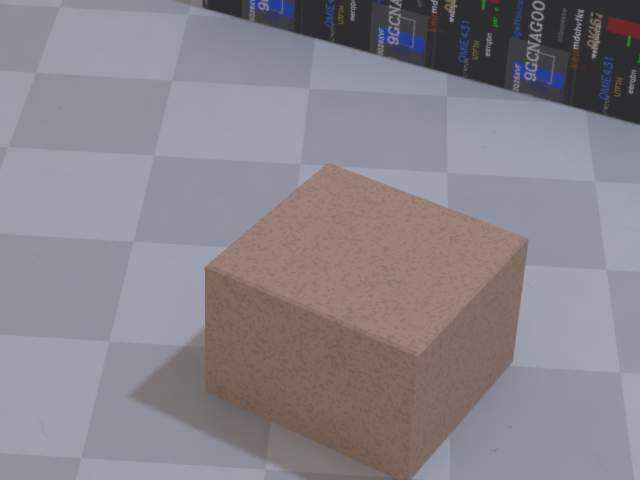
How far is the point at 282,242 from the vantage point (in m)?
0.476

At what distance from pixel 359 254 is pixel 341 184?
0.111 ft

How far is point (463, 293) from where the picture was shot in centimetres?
46.0

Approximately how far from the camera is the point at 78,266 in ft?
1.771

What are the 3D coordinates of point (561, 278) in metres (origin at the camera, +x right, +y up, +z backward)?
(0.075, -0.012, -0.543)

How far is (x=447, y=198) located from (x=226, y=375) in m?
0.126

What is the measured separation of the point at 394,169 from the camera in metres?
0.590

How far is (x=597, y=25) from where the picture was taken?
604 millimetres

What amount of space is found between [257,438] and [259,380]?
1.6 cm

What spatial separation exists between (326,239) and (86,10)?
0.764ft

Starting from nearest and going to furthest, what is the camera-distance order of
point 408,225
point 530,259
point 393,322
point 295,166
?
point 393,322, point 408,225, point 530,259, point 295,166

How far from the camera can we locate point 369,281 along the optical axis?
0.463 m

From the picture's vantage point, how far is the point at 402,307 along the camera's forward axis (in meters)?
0.454

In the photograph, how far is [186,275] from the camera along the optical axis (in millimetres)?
538

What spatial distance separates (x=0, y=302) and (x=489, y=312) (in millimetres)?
151

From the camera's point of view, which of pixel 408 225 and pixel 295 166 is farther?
pixel 295 166

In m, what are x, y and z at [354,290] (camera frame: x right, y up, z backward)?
(0.009, -0.013, -0.460)

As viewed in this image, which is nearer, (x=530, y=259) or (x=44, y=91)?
(x=530, y=259)

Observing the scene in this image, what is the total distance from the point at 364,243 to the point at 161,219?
0.106 metres

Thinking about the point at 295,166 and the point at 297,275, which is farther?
the point at 295,166

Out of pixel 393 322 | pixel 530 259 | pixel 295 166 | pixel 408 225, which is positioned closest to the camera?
pixel 393 322

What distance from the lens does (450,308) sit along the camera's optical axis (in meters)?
0.455

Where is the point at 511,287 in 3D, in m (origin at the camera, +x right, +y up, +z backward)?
(0.053, -0.013, -0.484)
